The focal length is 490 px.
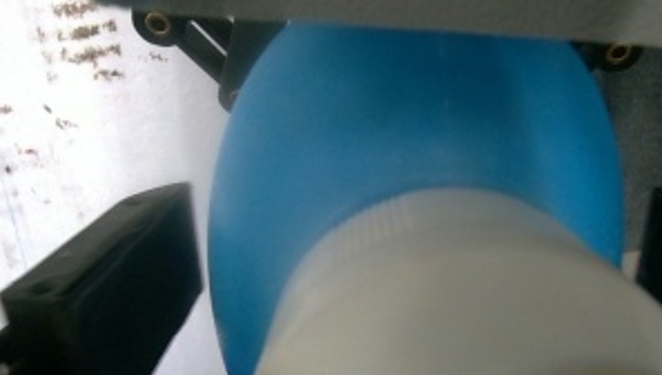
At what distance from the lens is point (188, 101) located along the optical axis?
0.255 meters

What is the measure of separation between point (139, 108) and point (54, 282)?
0.681 ft

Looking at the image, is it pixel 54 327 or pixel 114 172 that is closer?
pixel 54 327

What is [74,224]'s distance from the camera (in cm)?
27.7

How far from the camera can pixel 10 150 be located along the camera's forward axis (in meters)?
0.267

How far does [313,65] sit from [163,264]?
46 millimetres

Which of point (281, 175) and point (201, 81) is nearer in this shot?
point (281, 175)

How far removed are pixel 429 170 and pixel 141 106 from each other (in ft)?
0.679

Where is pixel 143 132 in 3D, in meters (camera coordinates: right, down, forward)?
(-0.097, -0.029, 0.261)

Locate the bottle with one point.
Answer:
(409, 130)

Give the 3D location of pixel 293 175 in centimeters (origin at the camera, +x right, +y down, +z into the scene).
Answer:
(-0.7, -0.2, 9.5)

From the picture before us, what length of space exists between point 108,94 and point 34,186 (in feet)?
0.220

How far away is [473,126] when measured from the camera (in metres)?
0.090

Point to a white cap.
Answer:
(475, 344)

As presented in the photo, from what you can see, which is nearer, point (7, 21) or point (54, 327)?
point (54, 327)

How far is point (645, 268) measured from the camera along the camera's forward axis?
8.6 cm

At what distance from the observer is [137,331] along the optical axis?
78 millimetres

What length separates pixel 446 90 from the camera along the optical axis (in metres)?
0.090

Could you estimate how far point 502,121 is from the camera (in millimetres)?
90
